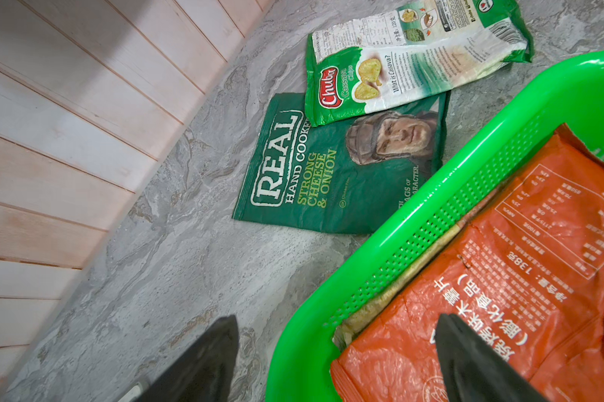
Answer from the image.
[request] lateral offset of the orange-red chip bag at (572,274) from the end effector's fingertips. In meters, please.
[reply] That's 0.172 m right.
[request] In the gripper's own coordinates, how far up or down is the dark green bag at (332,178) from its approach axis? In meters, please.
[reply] Move the gripper 0.055 m down.
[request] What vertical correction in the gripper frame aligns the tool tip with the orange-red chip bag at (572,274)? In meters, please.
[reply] It's 0.055 m down in the gripper's frame.
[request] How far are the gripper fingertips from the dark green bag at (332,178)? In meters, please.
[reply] That's about 0.229 m.
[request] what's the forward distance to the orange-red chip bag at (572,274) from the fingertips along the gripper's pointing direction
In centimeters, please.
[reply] 7.4 cm from the fingertips.
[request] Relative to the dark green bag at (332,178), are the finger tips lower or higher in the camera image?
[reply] In the camera image, the finger tips appear lower than the dark green bag at (332,178).
